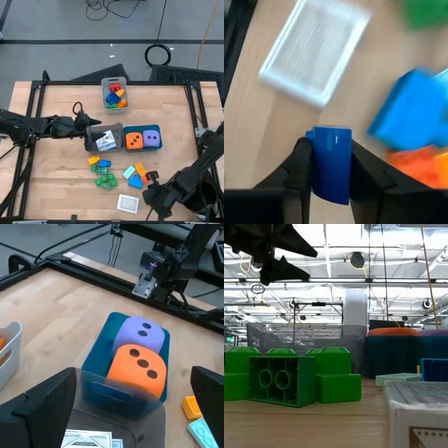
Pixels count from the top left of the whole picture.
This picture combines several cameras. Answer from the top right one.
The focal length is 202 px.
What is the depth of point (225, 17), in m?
0.205
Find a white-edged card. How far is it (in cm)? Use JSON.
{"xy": [315, 48], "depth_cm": 17.2}
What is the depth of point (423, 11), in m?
0.173
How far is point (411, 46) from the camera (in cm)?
18.8
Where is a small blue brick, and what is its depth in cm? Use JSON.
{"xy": [331, 163], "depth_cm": 8.2}
